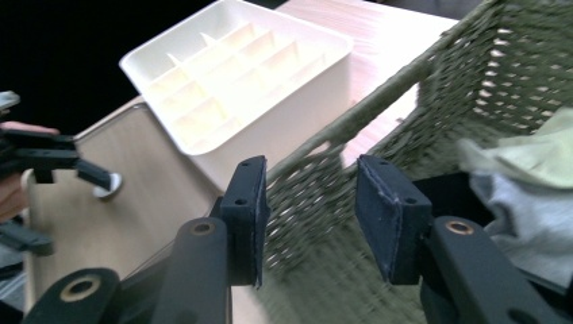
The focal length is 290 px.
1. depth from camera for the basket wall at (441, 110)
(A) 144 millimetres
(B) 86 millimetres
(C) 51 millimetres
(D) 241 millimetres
(D)
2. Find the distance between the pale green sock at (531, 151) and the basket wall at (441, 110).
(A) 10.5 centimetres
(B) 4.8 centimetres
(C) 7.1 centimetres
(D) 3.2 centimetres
(C)
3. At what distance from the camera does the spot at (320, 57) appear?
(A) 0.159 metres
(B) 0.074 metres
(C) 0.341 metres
(C)
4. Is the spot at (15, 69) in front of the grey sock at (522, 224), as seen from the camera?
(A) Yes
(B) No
(B)
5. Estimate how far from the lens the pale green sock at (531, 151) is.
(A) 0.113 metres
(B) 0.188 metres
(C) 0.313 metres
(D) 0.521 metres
(B)
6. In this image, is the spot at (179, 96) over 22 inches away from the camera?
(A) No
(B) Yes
(A)
